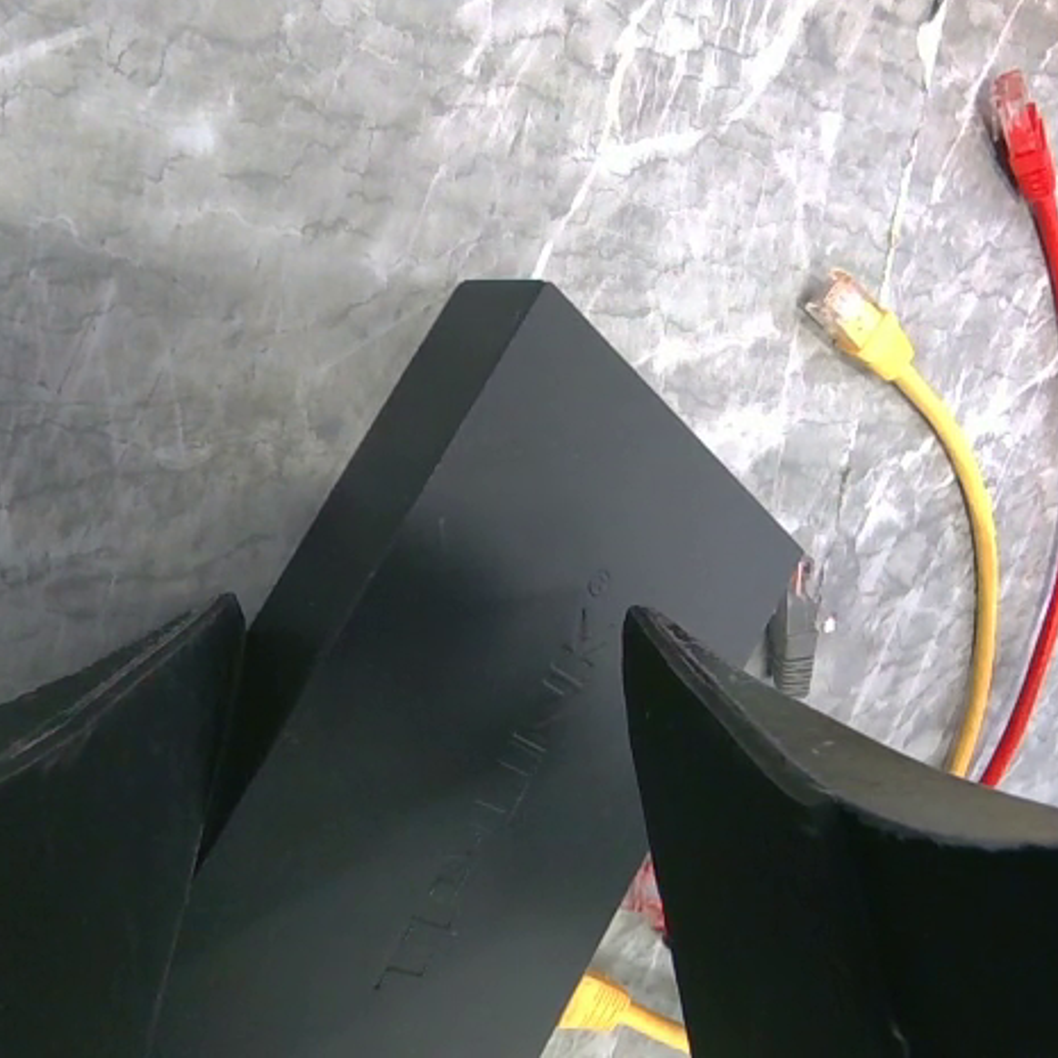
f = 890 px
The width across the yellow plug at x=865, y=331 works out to 1.4 centimetres.
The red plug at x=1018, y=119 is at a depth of 25.3 centimetres.
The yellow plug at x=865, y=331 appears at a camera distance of 22.8 centimetres.
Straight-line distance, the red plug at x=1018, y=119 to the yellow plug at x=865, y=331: 9.1 centimetres.
